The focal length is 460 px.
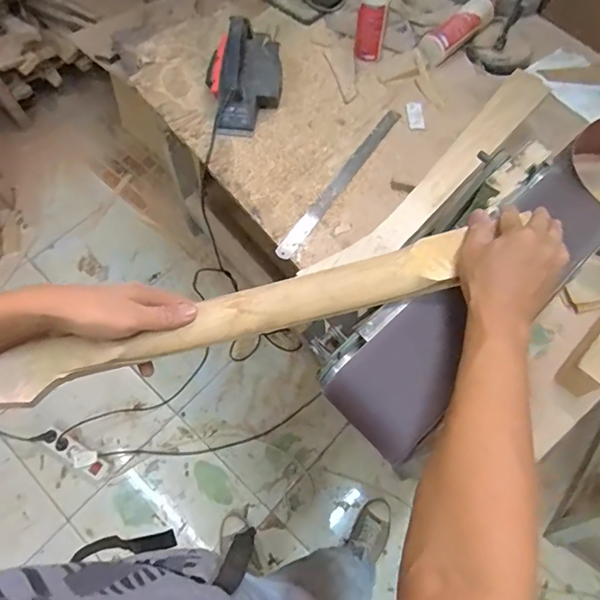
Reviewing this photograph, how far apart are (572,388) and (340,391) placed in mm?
438

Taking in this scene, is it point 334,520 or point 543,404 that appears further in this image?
point 334,520

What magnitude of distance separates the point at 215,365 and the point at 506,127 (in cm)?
105.0

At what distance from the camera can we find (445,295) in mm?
508

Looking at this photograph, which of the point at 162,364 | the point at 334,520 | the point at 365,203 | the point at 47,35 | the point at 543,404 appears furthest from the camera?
the point at 47,35

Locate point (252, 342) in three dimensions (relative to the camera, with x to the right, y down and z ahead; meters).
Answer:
(-0.153, 0.134, 1.478)

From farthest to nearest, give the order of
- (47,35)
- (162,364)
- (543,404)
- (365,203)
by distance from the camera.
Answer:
(47,35) > (162,364) > (365,203) > (543,404)

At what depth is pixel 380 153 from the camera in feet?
3.099

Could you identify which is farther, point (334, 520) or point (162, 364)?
point (162, 364)

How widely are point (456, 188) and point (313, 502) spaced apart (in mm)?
968

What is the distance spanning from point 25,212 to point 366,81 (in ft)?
4.392

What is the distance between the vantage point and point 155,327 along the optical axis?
0.439 m

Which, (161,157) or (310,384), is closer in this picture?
(310,384)

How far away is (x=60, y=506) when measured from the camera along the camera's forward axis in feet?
4.231

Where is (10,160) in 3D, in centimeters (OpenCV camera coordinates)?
(-118.1, -56.9, 189.1)

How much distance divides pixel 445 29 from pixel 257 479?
1240 mm

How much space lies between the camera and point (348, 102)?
0.997 metres

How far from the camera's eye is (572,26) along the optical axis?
110.2cm

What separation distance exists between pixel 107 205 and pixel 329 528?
4.473ft

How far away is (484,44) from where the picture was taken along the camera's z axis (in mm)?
1061

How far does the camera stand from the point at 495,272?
43.9cm

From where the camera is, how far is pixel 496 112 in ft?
2.788

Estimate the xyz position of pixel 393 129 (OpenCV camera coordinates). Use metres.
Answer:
(0.195, -0.357, 0.970)
